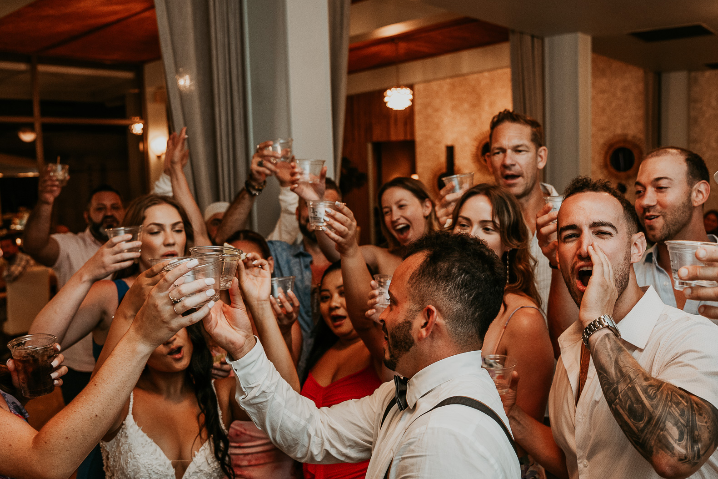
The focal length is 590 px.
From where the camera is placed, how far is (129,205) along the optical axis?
261 cm

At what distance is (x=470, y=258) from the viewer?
1.46 metres

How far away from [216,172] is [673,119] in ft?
27.7

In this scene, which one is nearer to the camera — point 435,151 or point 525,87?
point 525,87

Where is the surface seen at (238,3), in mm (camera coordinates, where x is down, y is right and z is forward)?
(-1500, -767, 3797)

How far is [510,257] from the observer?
252 cm

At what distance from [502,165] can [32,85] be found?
7.60 metres

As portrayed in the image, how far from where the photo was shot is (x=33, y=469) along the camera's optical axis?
1.22 meters

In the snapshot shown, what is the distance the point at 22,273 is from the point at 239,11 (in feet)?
14.5

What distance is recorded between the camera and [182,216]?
8.68ft

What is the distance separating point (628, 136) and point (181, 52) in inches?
293

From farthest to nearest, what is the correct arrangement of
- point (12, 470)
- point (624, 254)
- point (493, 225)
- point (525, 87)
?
point (525, 87)
point (493, 225)
point (624, 254)
point (12, 470)

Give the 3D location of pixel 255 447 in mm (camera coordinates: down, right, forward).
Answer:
(720, -360, 2051)

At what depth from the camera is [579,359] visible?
5.57ft

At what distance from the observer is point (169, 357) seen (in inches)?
78.8

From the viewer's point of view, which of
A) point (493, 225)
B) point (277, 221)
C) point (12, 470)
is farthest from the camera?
point (277, 221)

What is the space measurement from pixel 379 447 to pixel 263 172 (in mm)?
1709

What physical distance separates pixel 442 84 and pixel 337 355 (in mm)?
7839

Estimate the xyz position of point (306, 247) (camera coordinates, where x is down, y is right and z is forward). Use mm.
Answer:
(49, -308, 3513)

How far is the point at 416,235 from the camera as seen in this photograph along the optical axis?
3.16 metres

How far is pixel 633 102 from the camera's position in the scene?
30.1ft

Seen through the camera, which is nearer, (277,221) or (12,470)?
(12,470)

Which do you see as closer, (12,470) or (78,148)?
(12,470)
